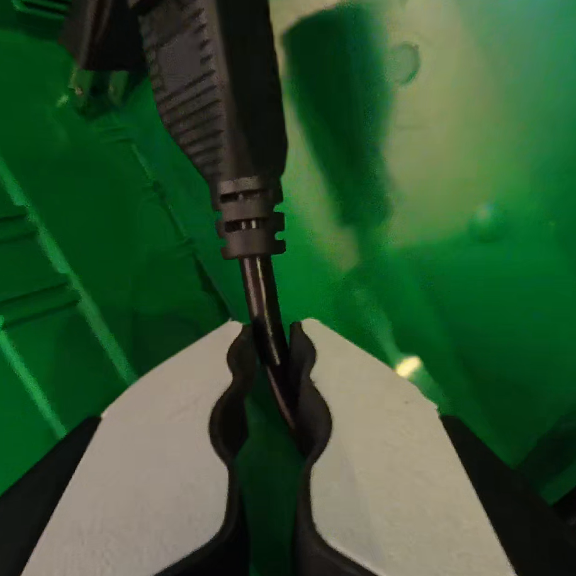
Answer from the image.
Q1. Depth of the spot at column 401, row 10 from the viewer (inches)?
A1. 5.4 inches.

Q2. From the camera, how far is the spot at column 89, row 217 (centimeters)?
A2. 16.6 centimeters.

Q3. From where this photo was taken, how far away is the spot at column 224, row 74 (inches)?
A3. 4.6 inches.

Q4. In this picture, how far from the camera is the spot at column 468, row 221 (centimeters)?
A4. 13.8 centimeters.

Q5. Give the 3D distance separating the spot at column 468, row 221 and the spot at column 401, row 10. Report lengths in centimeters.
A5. 5.3 centimeters.

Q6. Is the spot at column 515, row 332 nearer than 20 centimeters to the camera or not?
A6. Yes.

